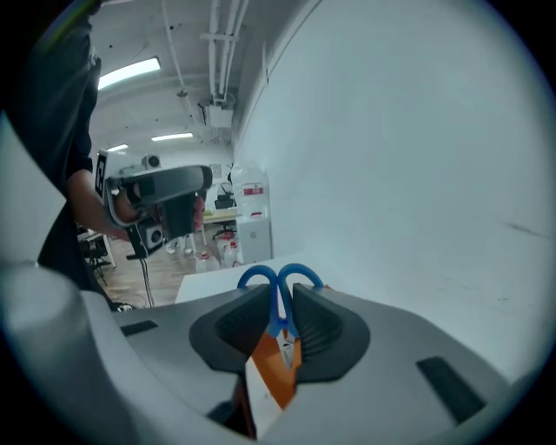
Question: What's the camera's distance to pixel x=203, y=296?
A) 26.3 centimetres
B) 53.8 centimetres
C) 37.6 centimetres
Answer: C

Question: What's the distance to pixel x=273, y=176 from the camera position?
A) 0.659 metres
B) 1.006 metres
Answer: B

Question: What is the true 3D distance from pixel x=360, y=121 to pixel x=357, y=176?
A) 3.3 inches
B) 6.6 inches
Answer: B

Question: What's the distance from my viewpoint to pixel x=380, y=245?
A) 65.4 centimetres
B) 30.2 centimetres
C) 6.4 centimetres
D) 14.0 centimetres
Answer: B

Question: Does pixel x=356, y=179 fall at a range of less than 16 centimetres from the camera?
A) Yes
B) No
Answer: B

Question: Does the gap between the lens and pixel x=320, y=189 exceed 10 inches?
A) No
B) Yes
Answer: B

